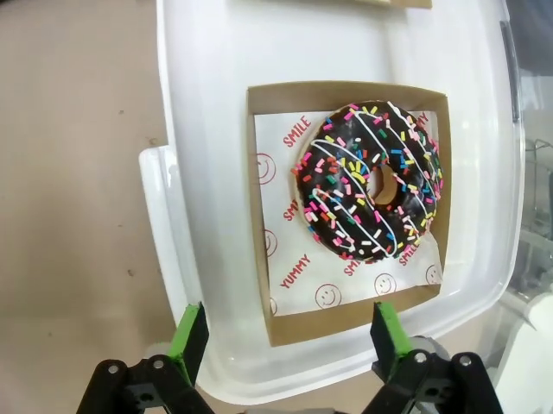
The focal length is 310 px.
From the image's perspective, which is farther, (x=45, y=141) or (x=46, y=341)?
(x=46, y=341)

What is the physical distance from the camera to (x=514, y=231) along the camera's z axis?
241 mm

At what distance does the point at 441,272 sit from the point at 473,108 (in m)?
0.140

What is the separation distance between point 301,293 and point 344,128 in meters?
0.107

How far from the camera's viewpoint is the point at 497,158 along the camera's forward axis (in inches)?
9.17

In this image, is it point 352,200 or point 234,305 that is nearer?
point 352,200

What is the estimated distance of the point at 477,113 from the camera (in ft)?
0.712

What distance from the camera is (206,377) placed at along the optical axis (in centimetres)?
17.6

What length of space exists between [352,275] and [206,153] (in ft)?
0.409

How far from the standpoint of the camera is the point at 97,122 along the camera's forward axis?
5.96 inches

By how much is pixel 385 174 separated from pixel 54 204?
0.202 m

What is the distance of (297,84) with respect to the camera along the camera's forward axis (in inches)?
5.64

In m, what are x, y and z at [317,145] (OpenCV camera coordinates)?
(0.021, -0.035, 0.155)

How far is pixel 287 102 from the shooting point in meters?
0.159

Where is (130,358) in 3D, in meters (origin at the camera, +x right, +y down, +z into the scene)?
(-0.104, 0.103, 0.187)

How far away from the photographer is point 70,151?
0.150m

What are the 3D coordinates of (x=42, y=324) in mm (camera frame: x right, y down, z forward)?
(-164, 78, 164)

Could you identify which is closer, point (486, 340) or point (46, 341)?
point (46, 341)

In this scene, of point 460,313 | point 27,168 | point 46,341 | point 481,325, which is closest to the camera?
point 27,168

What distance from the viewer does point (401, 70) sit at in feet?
0.623

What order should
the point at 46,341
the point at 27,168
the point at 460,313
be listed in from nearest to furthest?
the point at 27,168 < the point at 46,341 < the point at 460,313

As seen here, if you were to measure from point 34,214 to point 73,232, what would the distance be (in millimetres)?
30

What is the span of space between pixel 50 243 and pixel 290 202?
6.05 inches
